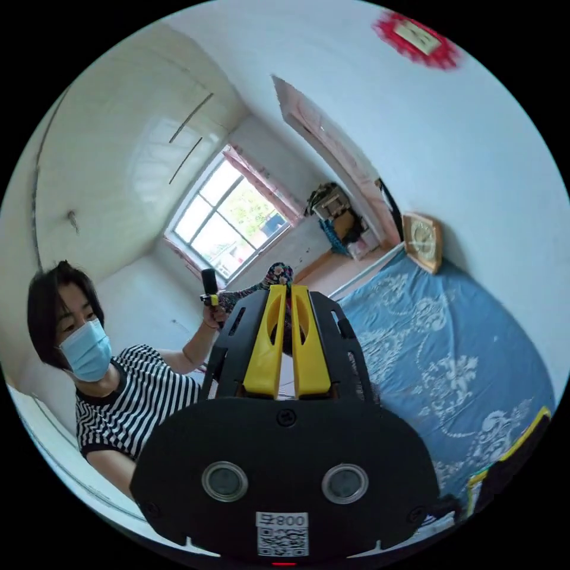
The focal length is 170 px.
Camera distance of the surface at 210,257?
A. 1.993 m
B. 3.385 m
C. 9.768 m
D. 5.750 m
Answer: B.
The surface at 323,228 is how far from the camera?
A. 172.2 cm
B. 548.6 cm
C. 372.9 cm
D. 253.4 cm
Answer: D.
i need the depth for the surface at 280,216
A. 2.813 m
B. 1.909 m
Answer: A.
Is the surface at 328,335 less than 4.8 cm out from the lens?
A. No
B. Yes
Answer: A.
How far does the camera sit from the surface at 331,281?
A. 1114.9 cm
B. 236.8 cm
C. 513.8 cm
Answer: B.
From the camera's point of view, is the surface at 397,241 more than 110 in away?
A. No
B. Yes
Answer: A.
